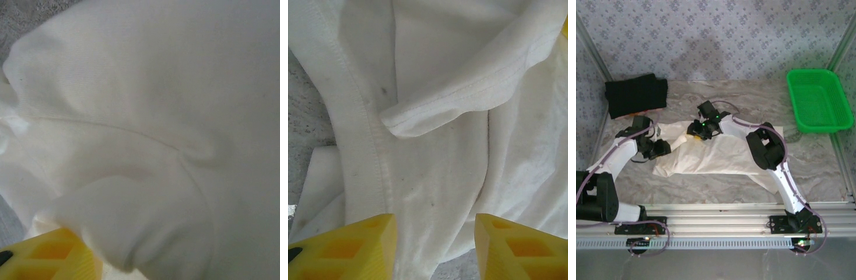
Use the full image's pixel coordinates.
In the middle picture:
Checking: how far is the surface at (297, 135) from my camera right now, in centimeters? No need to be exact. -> 13 centimeters.
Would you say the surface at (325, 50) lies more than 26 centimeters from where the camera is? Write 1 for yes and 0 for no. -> 0
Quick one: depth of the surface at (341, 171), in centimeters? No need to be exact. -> 14 centimeters.
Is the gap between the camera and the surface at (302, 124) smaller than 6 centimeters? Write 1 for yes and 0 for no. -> 0
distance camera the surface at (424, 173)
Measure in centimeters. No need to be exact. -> 15 centimeters.
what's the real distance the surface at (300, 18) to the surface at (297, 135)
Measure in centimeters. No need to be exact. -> 6 centimeters.
